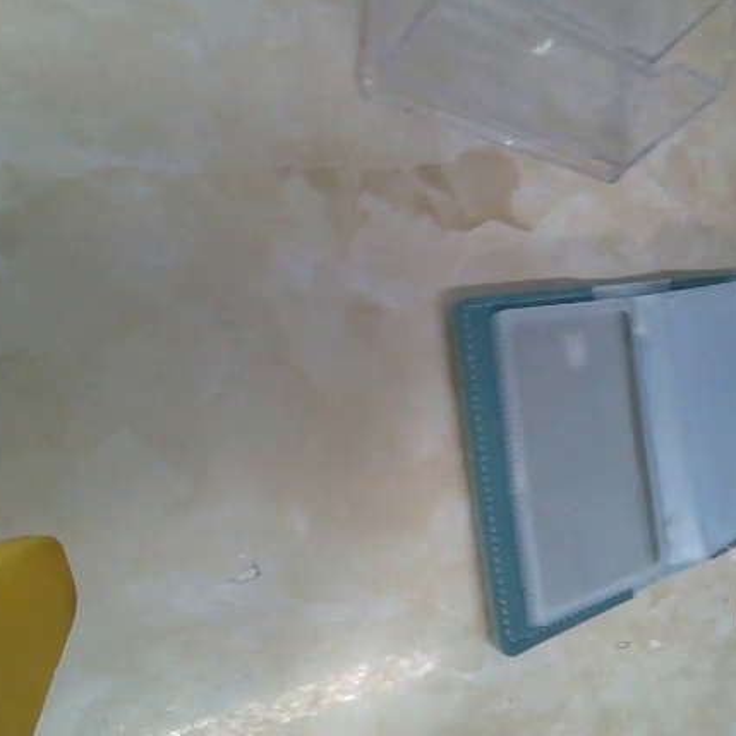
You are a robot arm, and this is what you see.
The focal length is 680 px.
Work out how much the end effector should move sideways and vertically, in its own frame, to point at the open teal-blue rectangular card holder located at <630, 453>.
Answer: right 74 mm, down 63 mm
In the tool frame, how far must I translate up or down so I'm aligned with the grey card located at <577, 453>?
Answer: down 55 mm
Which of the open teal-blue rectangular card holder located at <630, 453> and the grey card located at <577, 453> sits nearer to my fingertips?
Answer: the grey card
